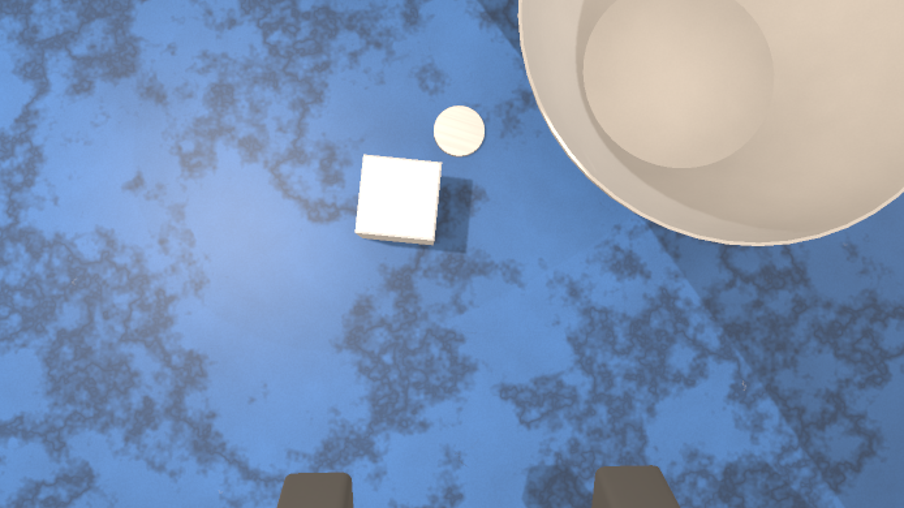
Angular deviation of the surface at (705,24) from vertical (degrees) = 90
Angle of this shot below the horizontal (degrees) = 86
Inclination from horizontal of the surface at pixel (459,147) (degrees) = 2
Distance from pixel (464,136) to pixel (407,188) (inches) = 1.8
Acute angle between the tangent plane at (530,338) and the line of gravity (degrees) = 90
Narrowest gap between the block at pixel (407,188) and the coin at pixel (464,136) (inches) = 0.4
